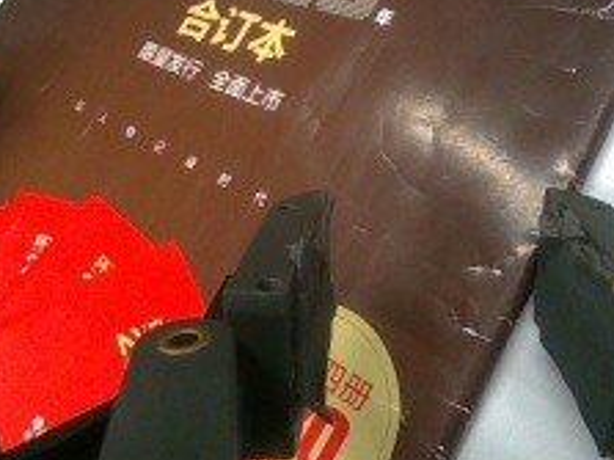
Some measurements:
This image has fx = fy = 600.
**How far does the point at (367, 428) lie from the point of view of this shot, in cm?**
Approx. 11.1 cm.

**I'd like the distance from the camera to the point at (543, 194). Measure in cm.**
Approx. 10.8 cm.

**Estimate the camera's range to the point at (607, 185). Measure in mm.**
Approx. 105 mm.

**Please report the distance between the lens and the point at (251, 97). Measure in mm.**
Approx. 152 mm.

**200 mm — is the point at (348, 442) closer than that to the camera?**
Yes.

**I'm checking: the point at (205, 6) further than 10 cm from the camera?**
Yes.

